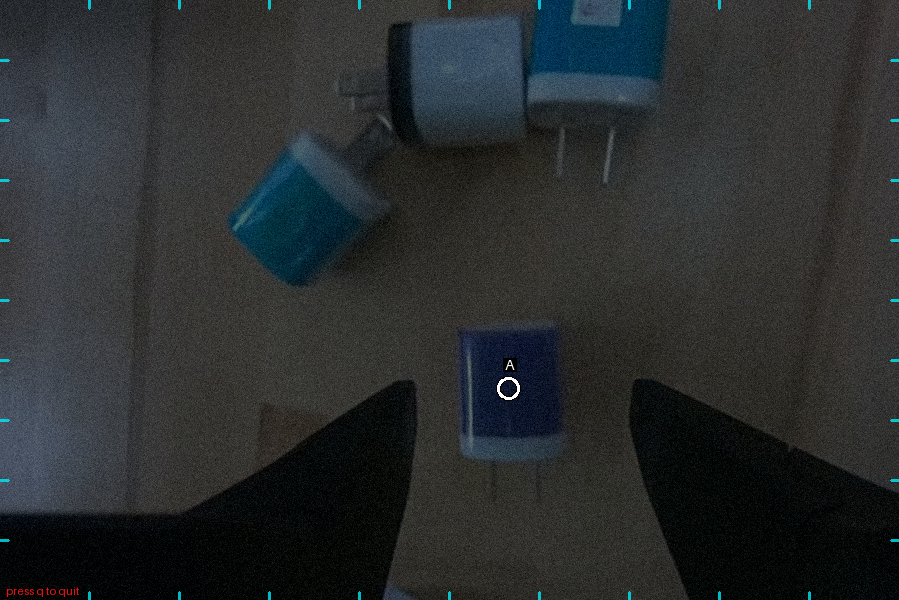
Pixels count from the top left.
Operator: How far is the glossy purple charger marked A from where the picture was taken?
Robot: 136 millimeters
